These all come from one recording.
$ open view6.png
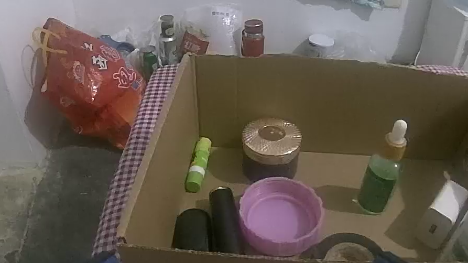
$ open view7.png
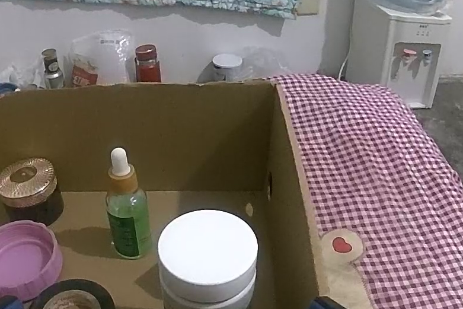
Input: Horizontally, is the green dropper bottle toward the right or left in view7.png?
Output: left
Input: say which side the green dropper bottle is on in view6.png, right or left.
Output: right
